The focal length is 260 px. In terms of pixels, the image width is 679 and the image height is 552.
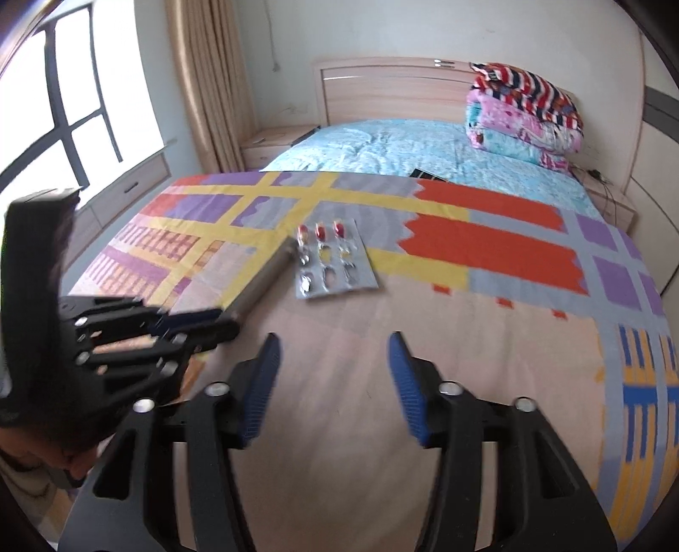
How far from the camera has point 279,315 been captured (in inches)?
7.19

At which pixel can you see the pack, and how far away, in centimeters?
(333, 261), 21.0 centimeters

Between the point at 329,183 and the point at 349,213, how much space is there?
0.072 metres

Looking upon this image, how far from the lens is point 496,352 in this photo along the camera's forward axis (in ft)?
0.458

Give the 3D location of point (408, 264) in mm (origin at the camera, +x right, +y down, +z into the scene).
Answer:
(54, -10, 199)

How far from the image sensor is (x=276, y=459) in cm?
11.5

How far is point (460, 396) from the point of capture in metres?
0.071

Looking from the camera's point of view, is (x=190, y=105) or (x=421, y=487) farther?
(x=190, y=105)

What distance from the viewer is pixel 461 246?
8.08 inches

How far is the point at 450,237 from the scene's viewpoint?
214 mm

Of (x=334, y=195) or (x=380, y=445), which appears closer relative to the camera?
(x=380, y=445)

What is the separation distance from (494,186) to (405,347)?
956 millimetres

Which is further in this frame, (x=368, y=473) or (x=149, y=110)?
(x=149, y=110)

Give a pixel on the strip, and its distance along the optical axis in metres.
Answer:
[267, 274], 0.202 metres

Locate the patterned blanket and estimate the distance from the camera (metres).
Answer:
[467, 361], 0.140 metres

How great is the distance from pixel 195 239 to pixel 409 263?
0.761 ft

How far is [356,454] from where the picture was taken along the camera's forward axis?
0.374ft

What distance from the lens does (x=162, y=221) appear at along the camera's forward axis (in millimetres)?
314

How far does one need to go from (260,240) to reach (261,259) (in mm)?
29

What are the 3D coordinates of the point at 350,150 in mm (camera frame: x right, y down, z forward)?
(54, -601, 1128)
